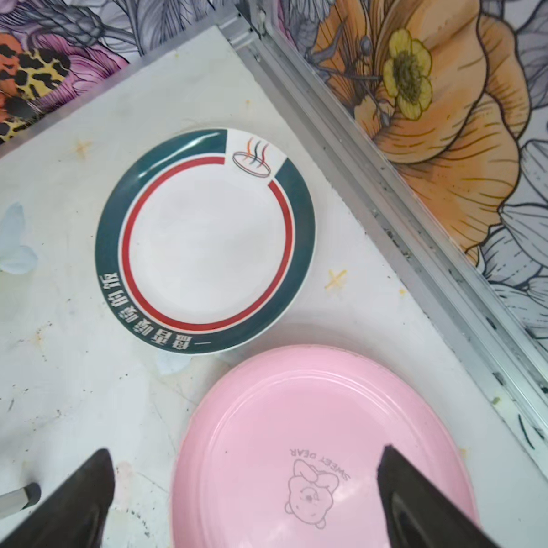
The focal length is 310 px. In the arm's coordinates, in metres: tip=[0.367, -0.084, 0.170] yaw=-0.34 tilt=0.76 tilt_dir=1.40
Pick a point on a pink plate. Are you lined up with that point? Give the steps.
Pink plate: pixel (294, 425)
Where the gripper would land, going straight down: (278, 413)
Offset right in the picture: about 0.012 m
Offset up in the picture: about -0.008 m
Picture right, in the arm's axes = (cos(yaw), sin(yaw)) = (cos(-0.34), sin(-0.34)) = (0.943, -0.333)
Picture up, in the arm's axes = (-sin(yaw), cos(yaw)) = (0.333, 0.943)
Move = offset right * picture right + offset up * picture up = 0.012 * (0.943, -0.333) + (-0.008) * (0.333, 0.943) = (0.009, -0.012) m
Goal = tip + move = (0.367, -0.084) + (0.009, -0.012) = (0.376, -0.096) m
Distance to move = sqrt(0.009^2 + (-0.012)^2) = 0.015 m
Lined up (within 0.02 m)? 0.015 < 0.02, so yes
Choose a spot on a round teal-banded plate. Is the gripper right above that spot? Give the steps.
Round teal-banded plate: pixel (206, 234)
Where the gripper would land, going straight down: (278, 413)
Offset right in the picture: about -0.066 m
Offset up in the picture: about 0.147 m
Picture right, in the arm's axes = (cos(yaw), sin(yaw)) = (cos(-0.34), sin(-0.34)) = (0.943, -0.333)
Picture up, in the arm's axes = (-sin(yaw), cos(yaw)) = (0.333, 0.943)
Move = offset right * picture right + offset up * picture up = -0.066 * (0.943, -0.333) + 0.147 * (0.333, 0.943) = (-0.013, 0.161) m
Goal = tip + move = (0.367, -0.084) + (-0.013, 0.161) = (0.354, 0.077) m
Distance to move = sqrt((-0.013)^2 + 0.161^2) = 0.162 m
Lined up (within 0.02 m)? 0.162 >= 0.02, so no
